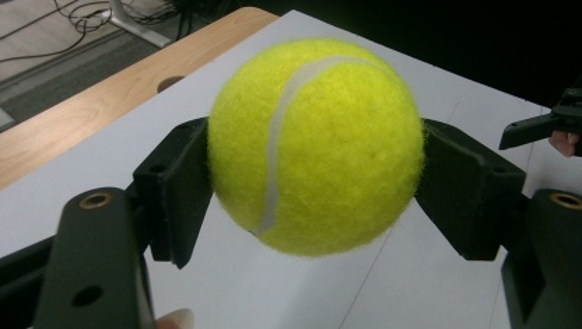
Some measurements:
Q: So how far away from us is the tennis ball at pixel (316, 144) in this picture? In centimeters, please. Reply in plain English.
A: It's about 7.6 cm away.
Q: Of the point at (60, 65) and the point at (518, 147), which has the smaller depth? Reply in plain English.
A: the point at (518, 147)
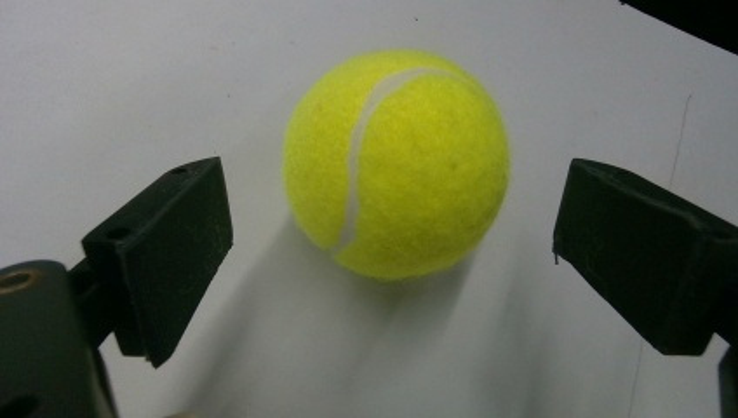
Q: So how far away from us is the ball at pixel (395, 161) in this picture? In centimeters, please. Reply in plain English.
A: It's about 8.4 cm away.
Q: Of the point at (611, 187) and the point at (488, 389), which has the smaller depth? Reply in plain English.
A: the point at (611, 187)
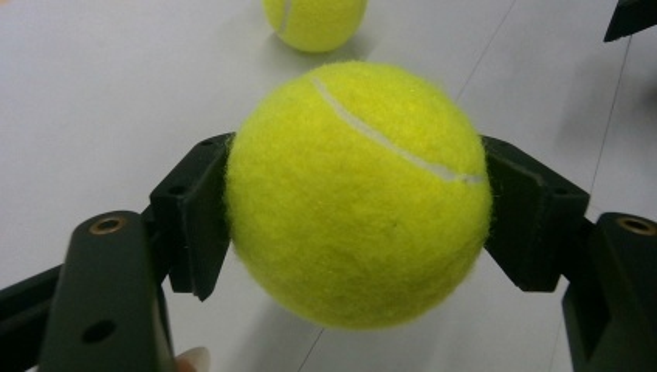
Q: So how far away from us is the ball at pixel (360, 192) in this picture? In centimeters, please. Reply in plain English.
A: It's about 7.1 cm away.
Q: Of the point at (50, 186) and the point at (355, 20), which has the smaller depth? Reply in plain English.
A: the point at (50, 186)
